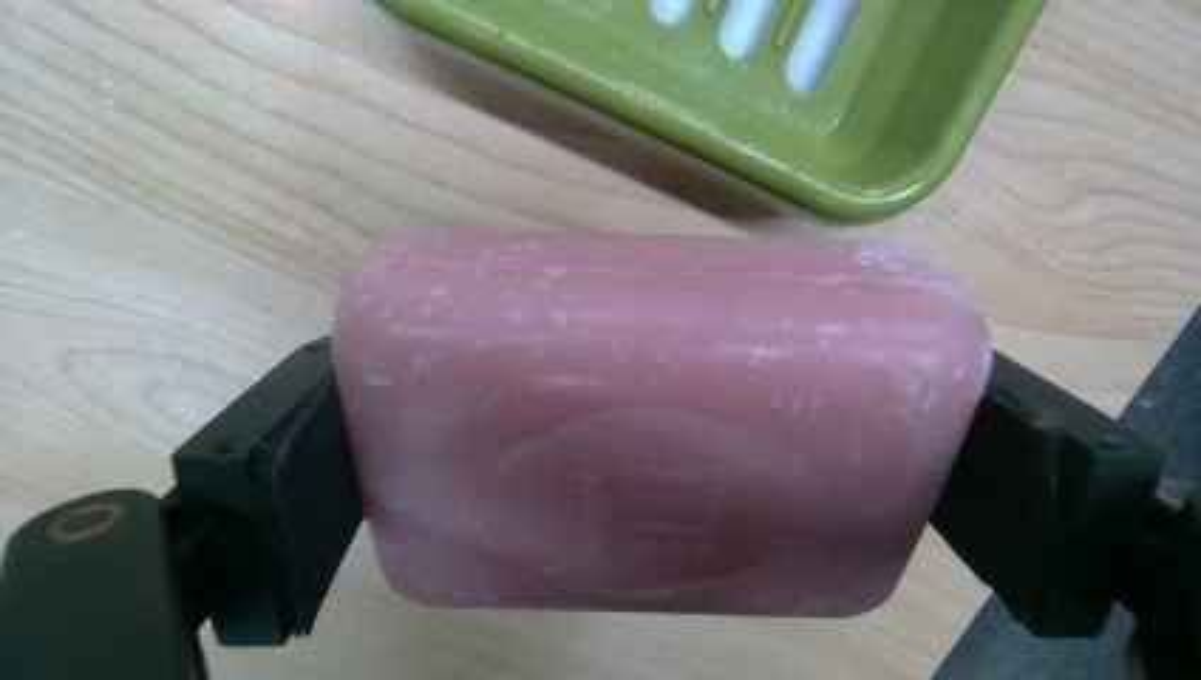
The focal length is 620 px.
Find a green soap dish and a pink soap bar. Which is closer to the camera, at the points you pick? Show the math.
Green soap dish: at (822, 94), depth ≈ 14.4 cm
Pink soap bar: at (661, 415), depth ≈ 6.8 cm
Depths: 6.8 < 14.4
Answer: pink soap bar
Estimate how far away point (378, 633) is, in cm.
18.5
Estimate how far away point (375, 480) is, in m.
0.077
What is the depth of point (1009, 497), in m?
0.071
